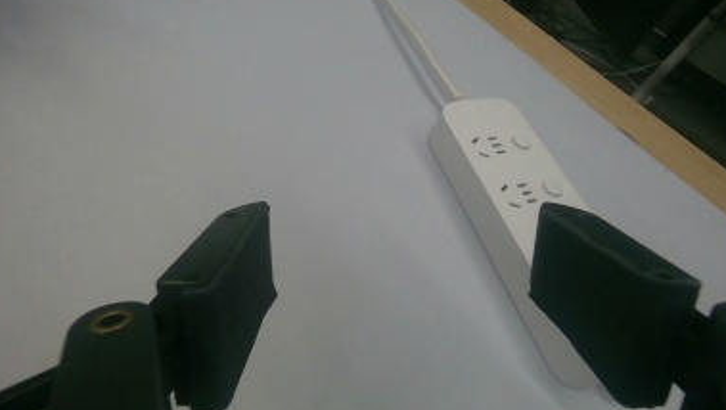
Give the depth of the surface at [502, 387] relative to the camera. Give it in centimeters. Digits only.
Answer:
23.1
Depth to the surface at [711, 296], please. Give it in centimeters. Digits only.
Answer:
30.0
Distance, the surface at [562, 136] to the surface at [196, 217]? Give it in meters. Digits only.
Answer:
0.301
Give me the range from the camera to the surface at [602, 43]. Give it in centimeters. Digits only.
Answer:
168.3
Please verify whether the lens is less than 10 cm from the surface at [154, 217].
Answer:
No.
